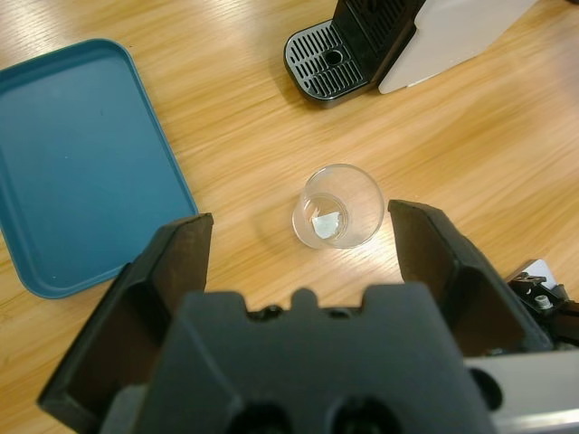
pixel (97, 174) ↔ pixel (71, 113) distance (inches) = 2.7
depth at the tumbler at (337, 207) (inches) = 12.1
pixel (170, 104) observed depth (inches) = 11.4
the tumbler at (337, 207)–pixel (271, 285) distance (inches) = 4.5
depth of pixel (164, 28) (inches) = 11.6
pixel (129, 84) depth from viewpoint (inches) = 11.1
